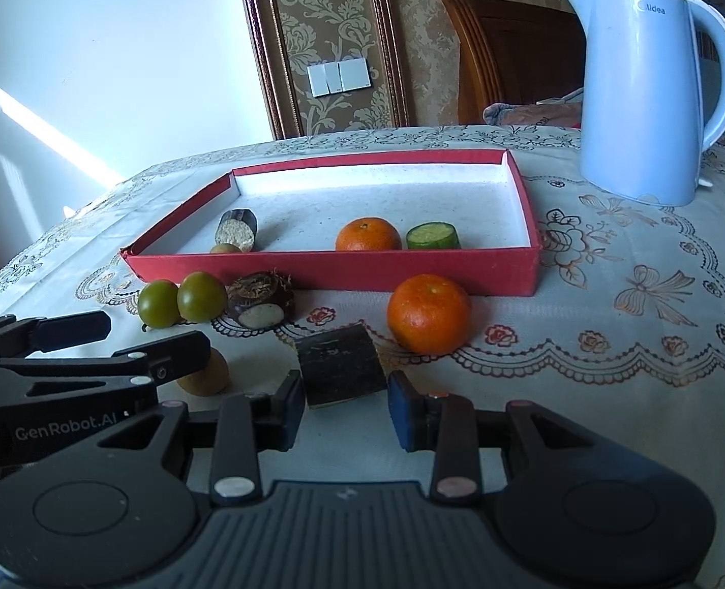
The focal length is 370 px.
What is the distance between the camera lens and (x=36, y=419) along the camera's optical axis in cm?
7.2

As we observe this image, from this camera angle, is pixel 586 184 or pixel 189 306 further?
pixel 586 184

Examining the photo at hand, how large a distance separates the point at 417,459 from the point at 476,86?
120.4 centimetres

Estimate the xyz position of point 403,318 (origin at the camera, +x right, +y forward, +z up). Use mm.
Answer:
(20, 180, -12)

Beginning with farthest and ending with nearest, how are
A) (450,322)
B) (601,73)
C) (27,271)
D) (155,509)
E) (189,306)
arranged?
(27,271)
(601,73)
(189,306)
(450,322)
(155,509)

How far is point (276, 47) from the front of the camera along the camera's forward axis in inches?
31.54

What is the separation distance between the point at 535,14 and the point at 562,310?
1480mm

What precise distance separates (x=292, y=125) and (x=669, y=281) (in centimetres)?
94.1

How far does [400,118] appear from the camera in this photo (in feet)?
3.457

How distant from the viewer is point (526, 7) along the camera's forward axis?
103.4 centimetres

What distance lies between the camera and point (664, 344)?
156 mm

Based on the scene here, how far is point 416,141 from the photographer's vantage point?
530mm

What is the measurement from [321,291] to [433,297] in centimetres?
9.0

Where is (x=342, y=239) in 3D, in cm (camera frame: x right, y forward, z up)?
(-1.3, 23.8, 3.5)

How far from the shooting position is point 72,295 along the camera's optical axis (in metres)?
0.306

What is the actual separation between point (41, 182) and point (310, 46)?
2.776 feet

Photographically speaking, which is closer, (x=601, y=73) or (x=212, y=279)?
(x=212, y=279)

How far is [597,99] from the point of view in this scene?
0.296 metres

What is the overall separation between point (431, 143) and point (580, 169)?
0.220m

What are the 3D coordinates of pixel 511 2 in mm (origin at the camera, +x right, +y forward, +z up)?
(569, 1012, 1075)

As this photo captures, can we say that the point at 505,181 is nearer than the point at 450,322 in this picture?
No

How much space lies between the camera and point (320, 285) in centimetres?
24.3

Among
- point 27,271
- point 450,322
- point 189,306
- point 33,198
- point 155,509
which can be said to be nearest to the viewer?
point 155,509
